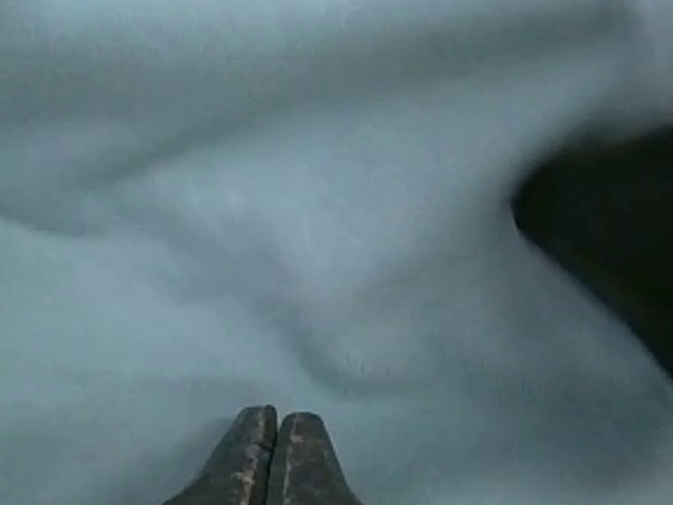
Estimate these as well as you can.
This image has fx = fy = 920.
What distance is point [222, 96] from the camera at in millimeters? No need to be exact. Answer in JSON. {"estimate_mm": 144}
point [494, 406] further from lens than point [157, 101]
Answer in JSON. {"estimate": true}
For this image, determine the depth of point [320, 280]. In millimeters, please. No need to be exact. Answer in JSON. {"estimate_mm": 152}
